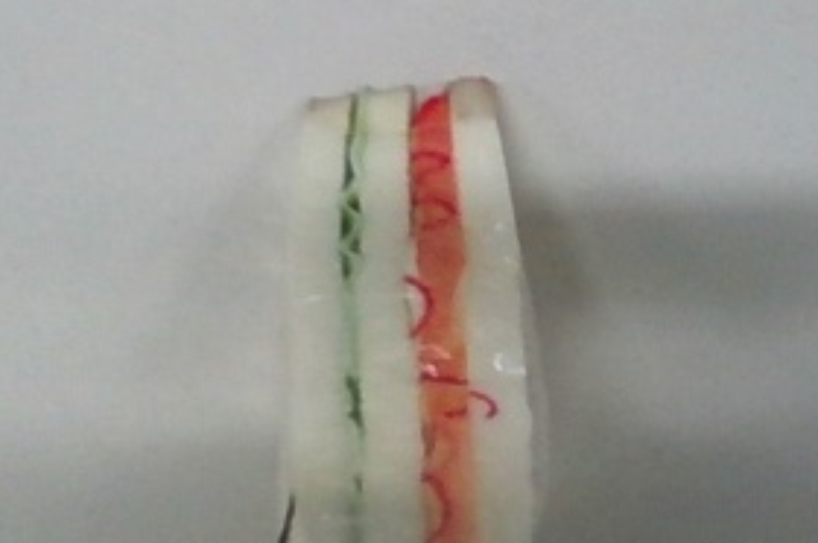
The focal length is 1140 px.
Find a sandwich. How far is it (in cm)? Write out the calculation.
Pixel: (410, 453)
Edges: (283, 448), (537, 453)
Apparent span = sqrt((537 - 283)^2 + (453 - 448)^2) = 254 px
Physical span ≈ 5.0 cm
Depth = focal length * physical span / apparent span = 1140 * 5.0 / 254 = 22.4 cm
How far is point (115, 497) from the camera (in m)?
0.308
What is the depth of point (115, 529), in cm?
31.0
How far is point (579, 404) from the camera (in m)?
0.299
